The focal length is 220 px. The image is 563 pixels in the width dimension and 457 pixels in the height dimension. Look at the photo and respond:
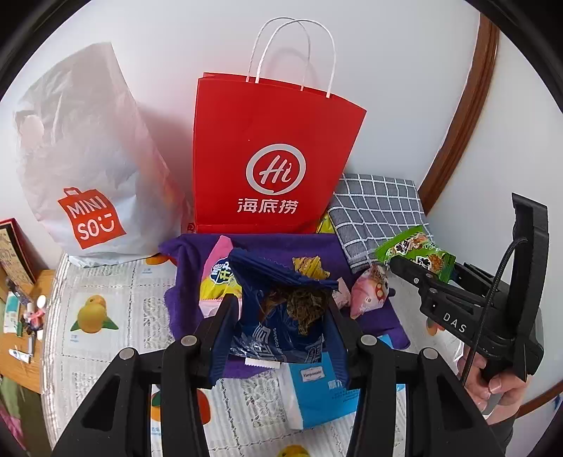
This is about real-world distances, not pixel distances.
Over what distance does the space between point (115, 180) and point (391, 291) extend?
43.9 centimetres

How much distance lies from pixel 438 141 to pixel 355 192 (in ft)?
1.240

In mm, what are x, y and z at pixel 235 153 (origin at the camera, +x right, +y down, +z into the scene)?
(-53, -114, 252)

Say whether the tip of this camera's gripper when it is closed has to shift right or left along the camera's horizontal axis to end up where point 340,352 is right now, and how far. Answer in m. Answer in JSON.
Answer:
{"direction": "right", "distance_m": 0.025}

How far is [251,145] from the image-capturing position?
0.249 metres

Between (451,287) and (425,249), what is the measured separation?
0.046 metres

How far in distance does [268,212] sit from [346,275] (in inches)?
7.11

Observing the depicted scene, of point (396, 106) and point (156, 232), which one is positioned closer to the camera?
point (156, 232)

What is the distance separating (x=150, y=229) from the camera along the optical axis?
0.271 m

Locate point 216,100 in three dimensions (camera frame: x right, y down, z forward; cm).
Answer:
(-6.7, -15.9, 19.2)

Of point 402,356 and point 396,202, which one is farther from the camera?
point 396,202

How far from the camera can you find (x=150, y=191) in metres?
0.239

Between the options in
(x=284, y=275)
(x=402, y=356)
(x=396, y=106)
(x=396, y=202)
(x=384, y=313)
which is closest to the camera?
(x=402, y=356)

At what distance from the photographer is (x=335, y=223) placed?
1.315 ft

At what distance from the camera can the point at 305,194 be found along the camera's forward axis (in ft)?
1.097

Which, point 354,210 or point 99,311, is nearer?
point 99,311

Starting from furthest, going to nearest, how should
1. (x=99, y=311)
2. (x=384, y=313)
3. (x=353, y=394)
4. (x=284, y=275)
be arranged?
1. (x=384, y=313)
2. (x=99, y=311)
3. (x=353, y=394)
4. (x=284, y=275)

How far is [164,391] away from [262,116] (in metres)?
0.262

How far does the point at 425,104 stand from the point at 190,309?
0.687 metres

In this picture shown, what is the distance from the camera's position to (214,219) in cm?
33.0

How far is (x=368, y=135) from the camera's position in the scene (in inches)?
16.67

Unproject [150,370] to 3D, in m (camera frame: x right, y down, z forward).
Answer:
(-0.047, 0.047, 0.059)

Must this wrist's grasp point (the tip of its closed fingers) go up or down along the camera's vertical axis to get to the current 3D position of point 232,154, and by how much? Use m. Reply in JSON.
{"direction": "up", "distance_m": 0.147}

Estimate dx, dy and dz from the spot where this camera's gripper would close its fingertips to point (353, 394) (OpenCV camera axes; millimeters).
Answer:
(86, 136, 61)

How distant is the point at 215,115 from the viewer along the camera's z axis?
20.6 cm

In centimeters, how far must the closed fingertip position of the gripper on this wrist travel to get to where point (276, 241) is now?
24.7

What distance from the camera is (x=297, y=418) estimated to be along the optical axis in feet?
0.567
